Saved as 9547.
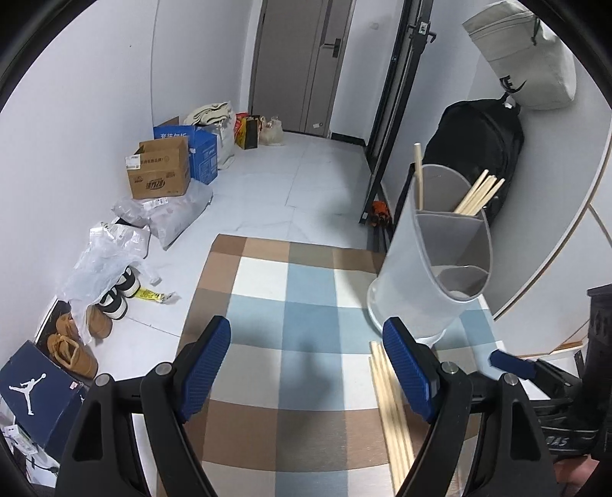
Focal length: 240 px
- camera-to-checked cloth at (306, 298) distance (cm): 28.1
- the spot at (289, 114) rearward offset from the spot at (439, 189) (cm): 186.8
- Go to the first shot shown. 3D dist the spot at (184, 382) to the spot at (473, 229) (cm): 27.7
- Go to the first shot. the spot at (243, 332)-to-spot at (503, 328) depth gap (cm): 14.4
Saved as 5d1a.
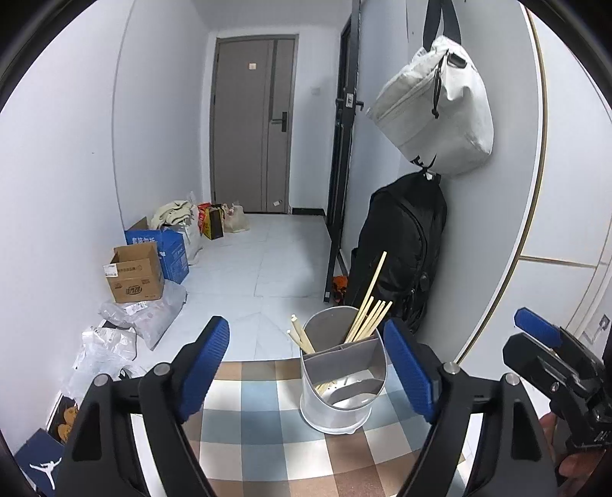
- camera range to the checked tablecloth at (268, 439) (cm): 27.7
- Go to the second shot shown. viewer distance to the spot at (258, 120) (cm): 203.7
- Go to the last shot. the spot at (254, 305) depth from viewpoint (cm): 119.0
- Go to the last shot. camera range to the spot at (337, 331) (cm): 30.9
